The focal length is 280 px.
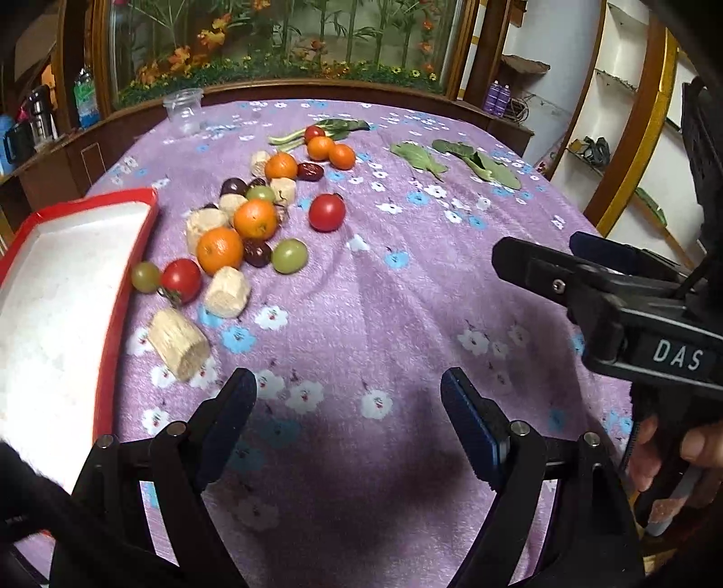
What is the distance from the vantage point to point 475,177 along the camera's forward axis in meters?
0.384

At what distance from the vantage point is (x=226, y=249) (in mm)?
175

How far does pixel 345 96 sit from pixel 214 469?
1414mm

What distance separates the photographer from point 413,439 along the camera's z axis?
13.4cm

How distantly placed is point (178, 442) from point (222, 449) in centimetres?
1.5

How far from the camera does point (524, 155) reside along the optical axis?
4.534 ft

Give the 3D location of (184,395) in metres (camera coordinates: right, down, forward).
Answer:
(-0.093, 0.056, 0.132)

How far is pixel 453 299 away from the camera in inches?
8.03

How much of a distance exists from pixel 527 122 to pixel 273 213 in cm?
191.6

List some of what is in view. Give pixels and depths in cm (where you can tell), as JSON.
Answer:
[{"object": "red tray", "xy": [113, 290]}, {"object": "desk", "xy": [235, 93], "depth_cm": 91.3}]

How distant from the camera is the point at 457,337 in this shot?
0.595ft

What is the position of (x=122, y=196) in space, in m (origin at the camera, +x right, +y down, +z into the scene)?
(-0.231, -0.103, 0.202)

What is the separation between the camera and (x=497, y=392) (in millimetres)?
157

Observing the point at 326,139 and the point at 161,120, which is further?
the point at 161,120

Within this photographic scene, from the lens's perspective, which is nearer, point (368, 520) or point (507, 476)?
point (507, 476)

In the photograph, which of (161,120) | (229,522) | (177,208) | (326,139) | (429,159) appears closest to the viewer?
(229,522)

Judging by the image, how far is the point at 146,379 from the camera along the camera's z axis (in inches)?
5.20

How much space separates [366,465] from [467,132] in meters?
0.743
